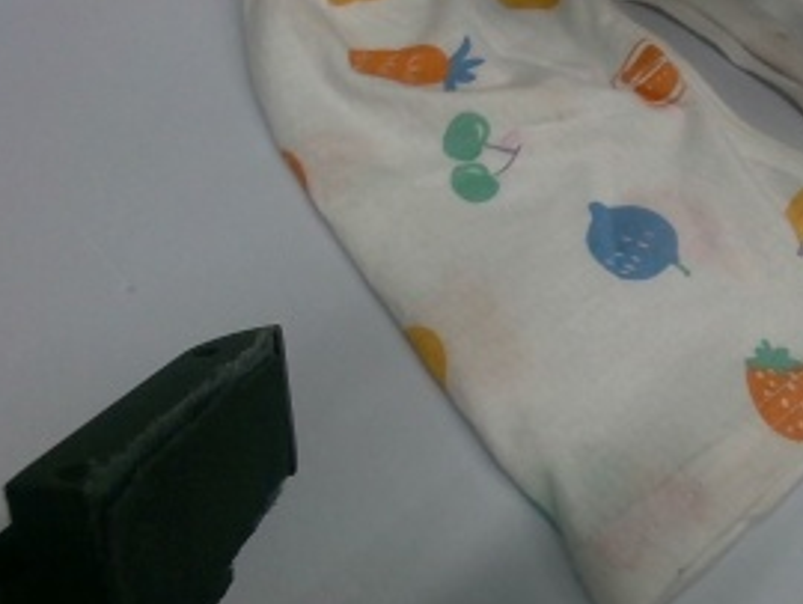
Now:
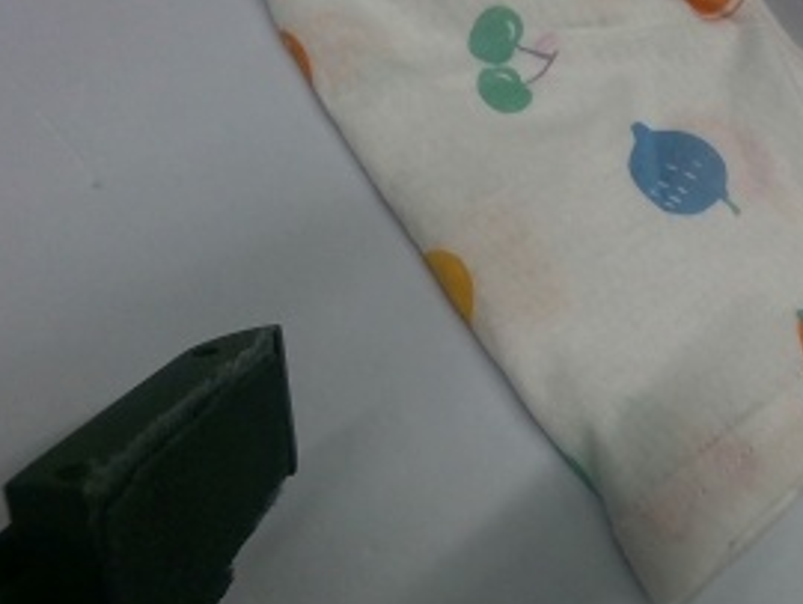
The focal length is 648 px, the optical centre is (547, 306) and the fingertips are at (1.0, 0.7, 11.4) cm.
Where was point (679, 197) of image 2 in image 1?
[633, 265]
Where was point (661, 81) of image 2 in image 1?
[616, 164]
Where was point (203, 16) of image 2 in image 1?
[217, 143]
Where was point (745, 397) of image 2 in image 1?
[695, 439]
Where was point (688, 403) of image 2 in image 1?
[641, 447]
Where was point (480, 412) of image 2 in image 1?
[454, 464]
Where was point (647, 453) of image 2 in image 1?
[602, 493]
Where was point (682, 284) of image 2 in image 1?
[637, 341]
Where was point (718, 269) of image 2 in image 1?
[670, 326]
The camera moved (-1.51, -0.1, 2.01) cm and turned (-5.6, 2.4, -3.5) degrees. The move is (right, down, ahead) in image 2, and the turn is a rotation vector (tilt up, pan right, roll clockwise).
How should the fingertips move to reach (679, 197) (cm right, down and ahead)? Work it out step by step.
Same point in image 1: (633, 265)
Lens distortion: small
With the camera's turn undone = (633, 265) rotated by (5.6, -2.4, 3.5) degrees = (611, 206)
Parallax in x = 611 - 679 = -68 px
Pixels from centre = 611 - 547 = 64 px
Depth = (focal length · move right - pixels from centre · move ahead) / parallax = (648 · (-1.51) - 64 · 2.01) / (-68) = (-978.48 - 128.64) / (-68) = -1107.12 / (-68) = 16.3 cm
Right of the camera = (x - centre x) · depth / focal length = (679 - 547) · 16.3 / 648 = 3.3 cm
Down from the camera = (y - centre y) · depth / focal length = (197 - 306) · 16.3 / 648 = -2.7 cm
Offset = (right, down, depth) - fingertips = (3.3, -2.7, 16.3) - (1.0, 0.7, 11.4) = (2.3, -3.4, 4.9) cm
Between the fingers? no
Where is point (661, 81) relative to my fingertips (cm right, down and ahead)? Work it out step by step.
Same point in image 1: (616, 164)
Lens distortion: small
With the camera's turn undone = (616, 164) rotated by (5.6, -2.4, 3.5) degrees = (601, 100)
Parallax in x = 601 - 661 = -60 px
Pixels from centre = 601 - 547 = 54 px
Depth = (focal length · move right - pixels from centre · move ahead) / parallax = (648 · (-1.51) - 54 · 2.01) / (-60) = (-978.48 - 108.54) / (-60) = -1087.02 / (-60) = 18.1 cm
Right of the camera = (x - centre x) · depth / focal length = (661 - 547) · 18.1 / 648 = 3.2 cm
Down from the camera = (y - centre y) · depth / focal length = (81 - 306) · 18.1 / 648 = -6.3 cm
Offset = (right, down, depth) - fingertips = (3.2, -6.3, 18.1) - (1.0, 0.7, 11.4) = (2.2, -7.0, 6.7) cm
Between the fingers? no
